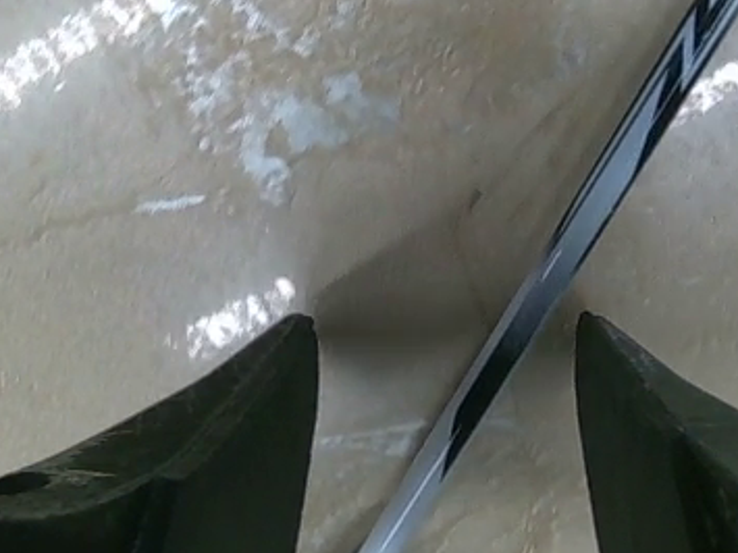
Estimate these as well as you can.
### Work out how far the spot at (391, 86) is from the camera's viewpoint. A rough figure will do.
137 millimeters from the camera.

### At what distance from the camera does the spot at (140, 402) appear? A rough figure will do.
I'd say 168 millimeters.

### Please report the distance between the lens and the spot at (341, 520). A rough figure will do.
Approximately 174 millimeters.

### Give me the range from the camera to the spot at (472, 489). A rough figure will do.
Around 166 millimeters.

### Need depth of the spot at (1, 312) from the camera. A rough figure will do.
Estimated at 164 millimeters.

### Between the spot at (699, 154) and the spot at (140, 402), how far is it? A rough figure will do.
Best guess: 116 millimeters.

### what depth is the spot at (699, 154) at
A rough figure will do.
It's roughly 134 millimeters from the lens.

